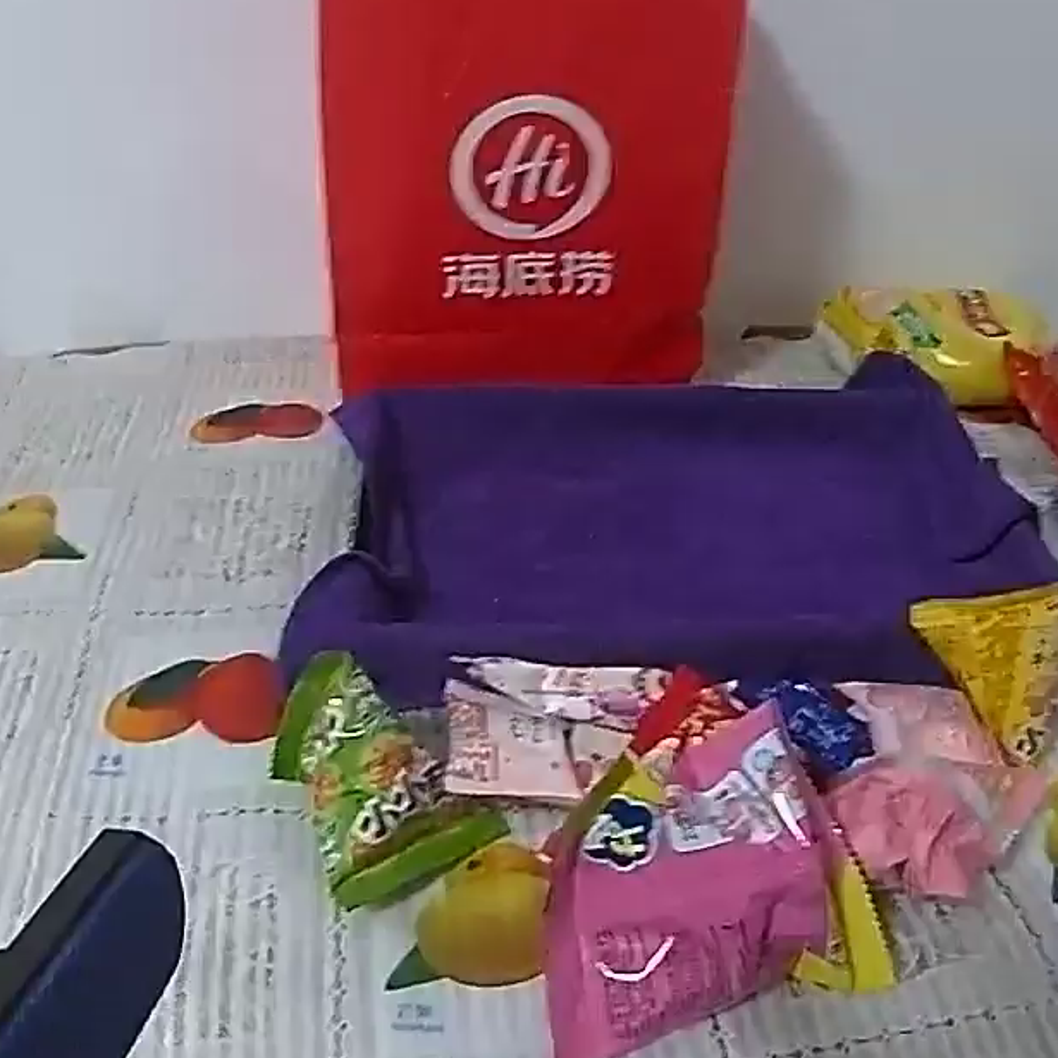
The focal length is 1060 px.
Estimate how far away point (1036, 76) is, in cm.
68.5
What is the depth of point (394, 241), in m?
0.565
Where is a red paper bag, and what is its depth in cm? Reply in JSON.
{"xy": [525, 100], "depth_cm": 52.3}
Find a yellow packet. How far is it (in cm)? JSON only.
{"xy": [1003, 644], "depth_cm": 41.4}
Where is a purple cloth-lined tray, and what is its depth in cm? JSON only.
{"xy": [716, 527], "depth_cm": 54.7}
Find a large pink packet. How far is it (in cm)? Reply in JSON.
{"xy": [688, 900], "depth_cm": 30.6}
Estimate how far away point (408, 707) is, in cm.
43.1
